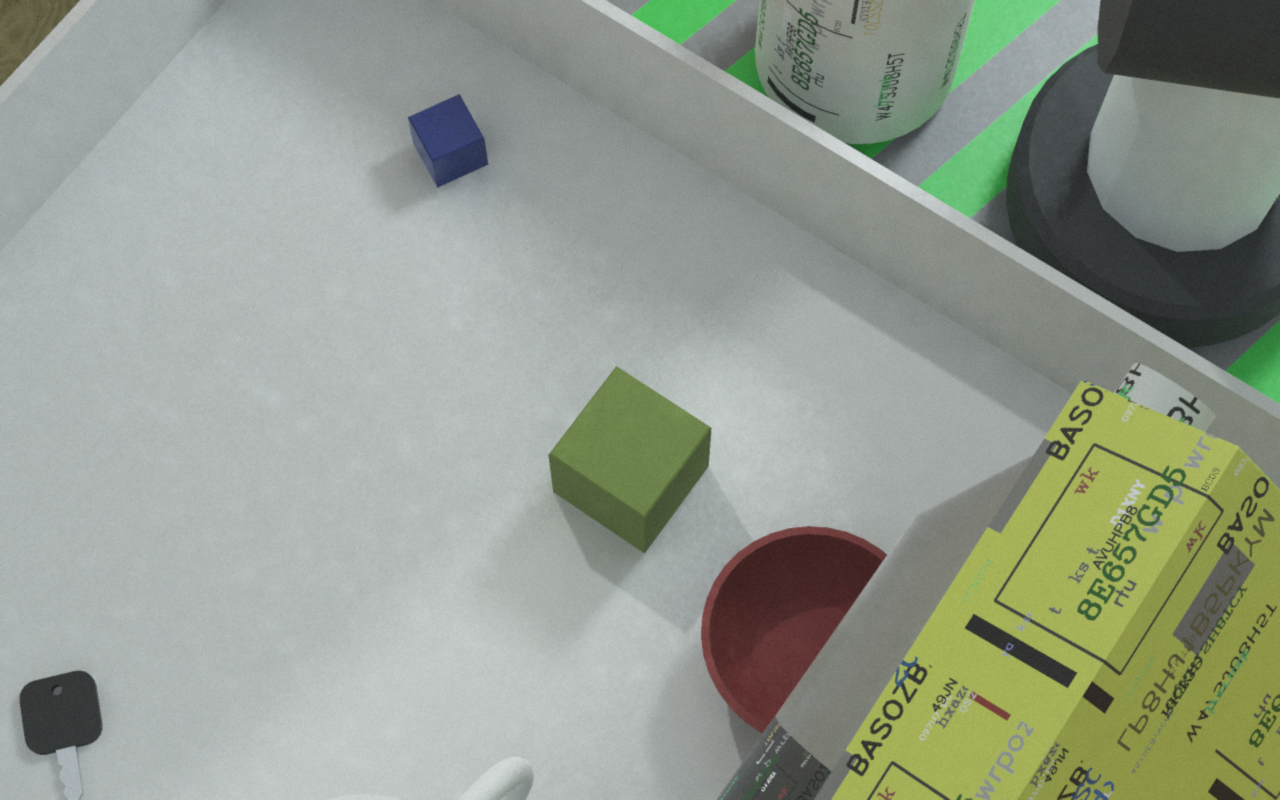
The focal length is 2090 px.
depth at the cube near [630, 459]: 0.754 m.
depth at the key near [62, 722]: 0.759 m.
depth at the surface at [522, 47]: 0.857 m.
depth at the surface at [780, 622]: 0.771 m.
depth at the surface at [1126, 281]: 0.791 m.
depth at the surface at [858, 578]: 0.766 m.
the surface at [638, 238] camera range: 0.834 m.
